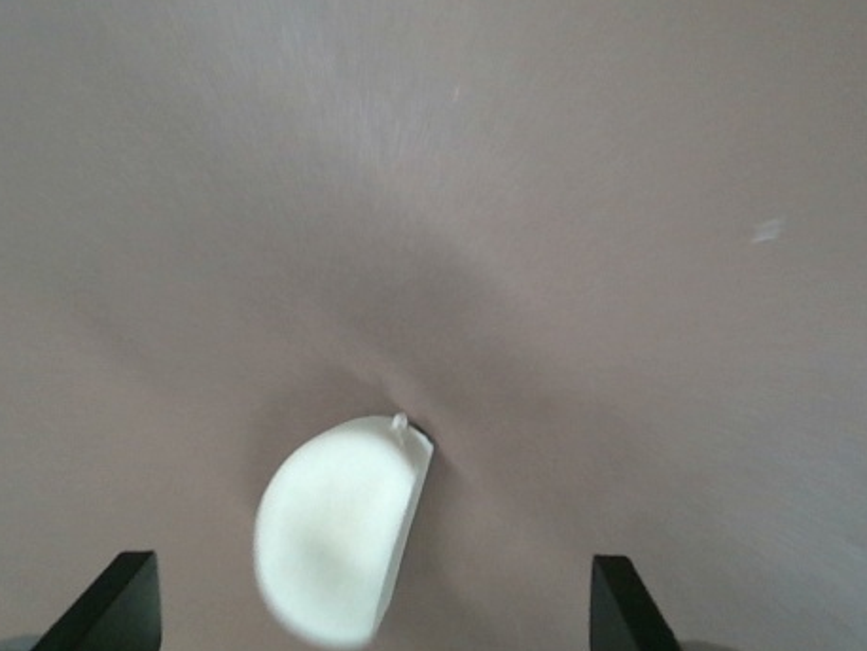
Would a ruler show the bun as wider than 0.1 metres?
no
Along whichever side is longest, how long is the bun?
The actual length of the bun is close to 0.066 metres.
How far from the camera would you say the bun is?
The range from the camera to the bun is 0.208 metres.
